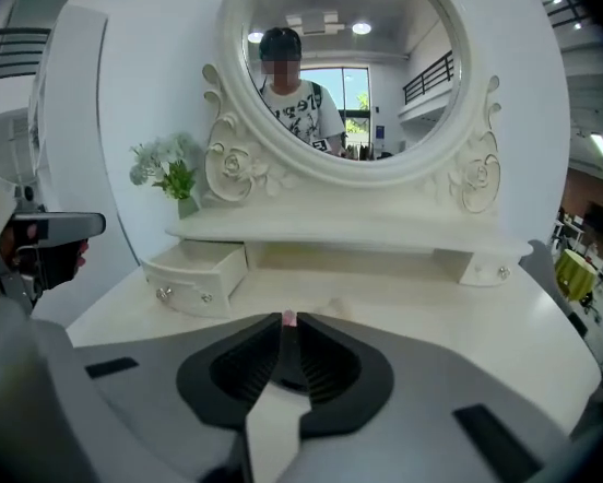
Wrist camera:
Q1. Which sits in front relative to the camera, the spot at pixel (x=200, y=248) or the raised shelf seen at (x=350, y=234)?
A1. The closer one is the raised shelf seen at (x=350, y=234).

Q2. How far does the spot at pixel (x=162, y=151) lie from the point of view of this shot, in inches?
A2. The camera is 8.4 inches from the spot at pixel (x=162, y=151).

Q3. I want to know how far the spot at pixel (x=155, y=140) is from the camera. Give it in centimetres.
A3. Roughly 20.9 centimetres from the viewpoint.

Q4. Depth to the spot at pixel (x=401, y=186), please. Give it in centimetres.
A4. It's roughly 27.8 centimetres from the lens.

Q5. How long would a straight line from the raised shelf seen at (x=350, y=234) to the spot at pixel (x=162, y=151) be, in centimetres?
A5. I'd say 35.4 centimetres.

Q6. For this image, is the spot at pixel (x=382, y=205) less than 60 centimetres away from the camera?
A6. Yes

